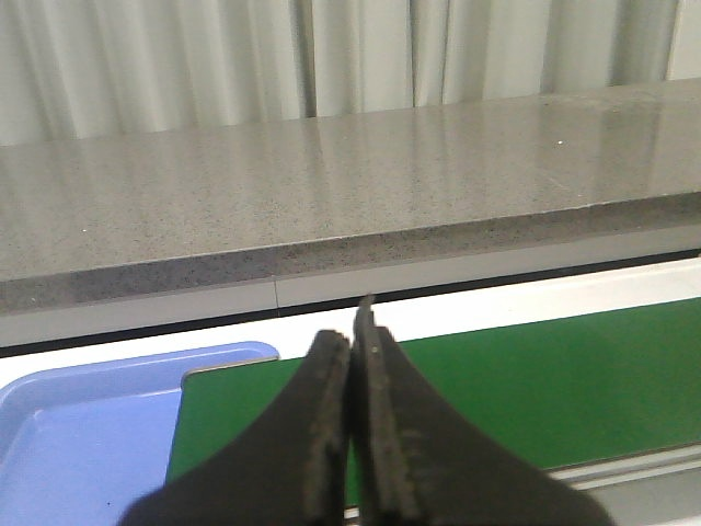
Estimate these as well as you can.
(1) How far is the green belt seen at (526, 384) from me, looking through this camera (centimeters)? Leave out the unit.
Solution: 40.5
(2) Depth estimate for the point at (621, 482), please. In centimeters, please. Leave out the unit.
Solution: 33.5
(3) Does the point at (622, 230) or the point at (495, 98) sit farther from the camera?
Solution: point at (495, 98)
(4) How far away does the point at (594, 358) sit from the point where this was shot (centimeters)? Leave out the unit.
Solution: 42.4
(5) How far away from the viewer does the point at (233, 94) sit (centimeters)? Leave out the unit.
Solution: 116.4
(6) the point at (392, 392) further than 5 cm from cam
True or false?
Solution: true
